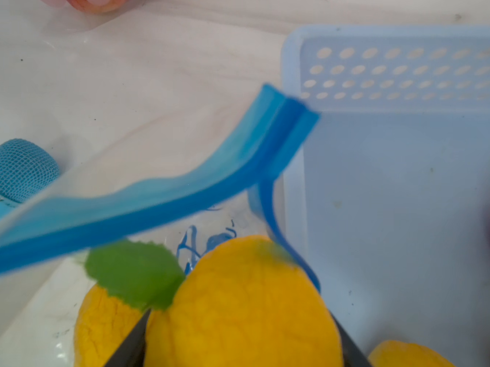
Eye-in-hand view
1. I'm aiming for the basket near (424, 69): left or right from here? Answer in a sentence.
Horizontally, the basket near (424, 69) is offset from the gripper to the right.
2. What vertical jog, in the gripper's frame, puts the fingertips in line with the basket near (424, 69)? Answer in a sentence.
Aligning the fingers with the basket near (424, 69), as seen in the wrist camera, takes a vertical move of 0.079 meters up.
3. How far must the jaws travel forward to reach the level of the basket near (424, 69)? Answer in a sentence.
Depth-wise, along the approach, the basket near (424, 69) lies in front of the fingers by 0.116 meters.
